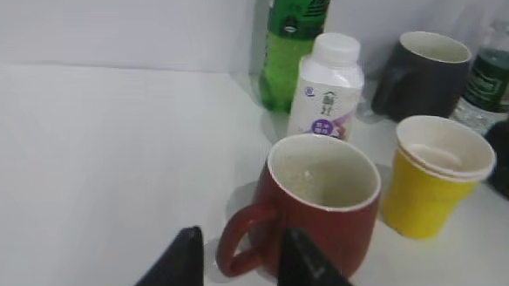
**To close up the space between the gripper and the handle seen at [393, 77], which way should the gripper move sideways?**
right

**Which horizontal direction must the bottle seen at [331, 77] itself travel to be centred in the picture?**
left

